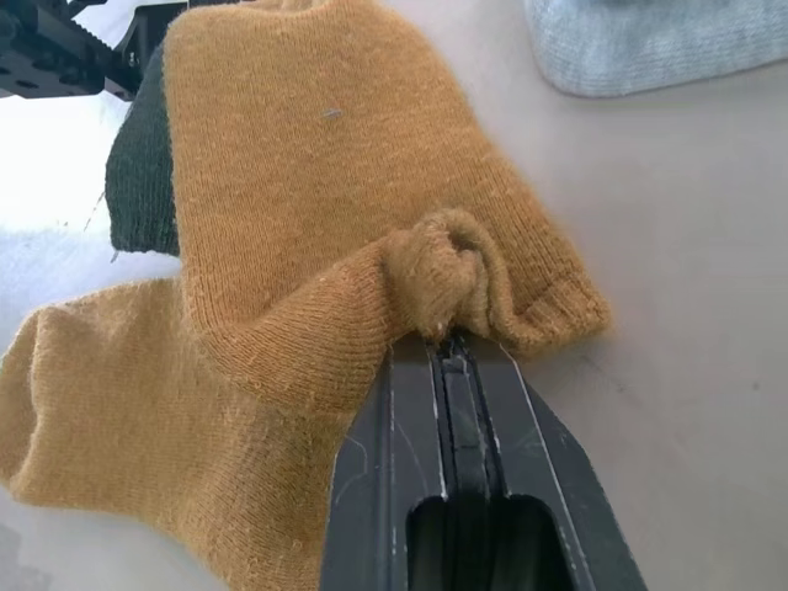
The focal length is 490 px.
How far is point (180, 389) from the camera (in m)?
0.128
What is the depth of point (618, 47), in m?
0.112
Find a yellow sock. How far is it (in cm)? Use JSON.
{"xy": [309, 222], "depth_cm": 11.1}
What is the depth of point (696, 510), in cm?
8.5
